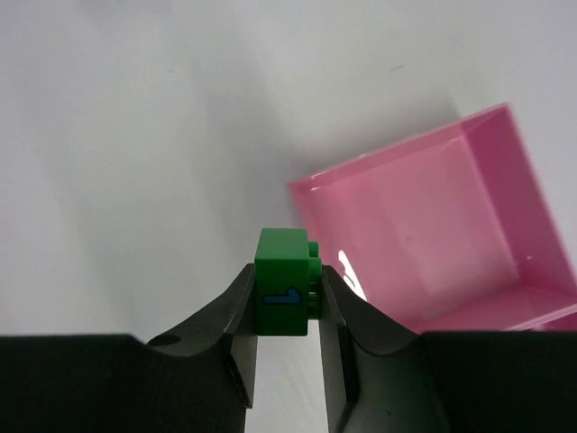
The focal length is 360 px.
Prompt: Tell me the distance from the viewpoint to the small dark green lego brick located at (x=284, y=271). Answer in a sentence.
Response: The camera is separated from the small dark green lego brick located at (x=284, y=271) by 12.2 centimetres.

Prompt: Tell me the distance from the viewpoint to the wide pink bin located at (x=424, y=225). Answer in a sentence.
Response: The camera is separated from the wide pink bin located at (x=424, y=225) by 31.1 centimetres.

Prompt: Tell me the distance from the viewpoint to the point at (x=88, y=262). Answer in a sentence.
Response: The camera is separated from the point at (x=88, y=262) by 32.3 centimetres.

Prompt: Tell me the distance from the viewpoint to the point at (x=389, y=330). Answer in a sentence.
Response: The camera is separated from the point at (x=389, y=330) by 7.9 centimetres.

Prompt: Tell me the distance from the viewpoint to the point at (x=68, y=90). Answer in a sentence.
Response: The camera is separated from the point at (x=68, y=90) by 33.0 centimetres.

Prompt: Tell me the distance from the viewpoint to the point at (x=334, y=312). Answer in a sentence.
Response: The camera is separated from the point at (x=334, y=312) by 9.2 centimetres.

